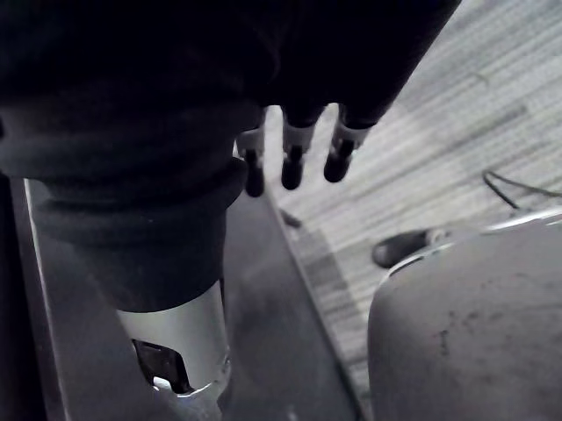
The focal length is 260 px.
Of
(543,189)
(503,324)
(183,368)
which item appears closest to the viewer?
(183,368)

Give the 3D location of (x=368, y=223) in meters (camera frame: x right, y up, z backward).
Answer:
(0.210, -0.006, -0.583)

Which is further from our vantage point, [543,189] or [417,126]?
[417,126]

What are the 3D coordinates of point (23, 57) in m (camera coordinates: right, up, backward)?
(-0.034, 0.023, -0.036)

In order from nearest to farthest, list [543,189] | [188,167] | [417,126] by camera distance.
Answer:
[188,167] < [543,189] < [417,126]

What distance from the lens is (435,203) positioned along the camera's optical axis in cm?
52.6

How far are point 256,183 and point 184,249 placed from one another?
0.12 metres

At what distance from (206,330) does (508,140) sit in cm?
62.7

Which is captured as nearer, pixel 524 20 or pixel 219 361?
pixel 219 361

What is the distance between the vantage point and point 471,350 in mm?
112

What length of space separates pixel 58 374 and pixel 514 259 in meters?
0.22

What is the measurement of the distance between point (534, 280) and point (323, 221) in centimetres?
52.0

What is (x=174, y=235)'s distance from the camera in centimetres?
6.1

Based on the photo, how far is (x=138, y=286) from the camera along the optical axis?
0.07 metres

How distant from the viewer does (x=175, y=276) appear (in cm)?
6.7

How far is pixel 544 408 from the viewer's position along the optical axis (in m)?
0.09

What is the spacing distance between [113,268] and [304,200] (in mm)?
612

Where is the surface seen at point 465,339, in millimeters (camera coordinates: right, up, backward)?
(84, -52, -115)

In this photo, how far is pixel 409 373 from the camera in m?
0.13

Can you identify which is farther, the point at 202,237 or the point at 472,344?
the point at 472,344

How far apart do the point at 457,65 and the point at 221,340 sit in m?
0.68

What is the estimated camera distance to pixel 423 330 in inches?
5.11

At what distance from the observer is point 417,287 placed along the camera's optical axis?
14.8 centimetres
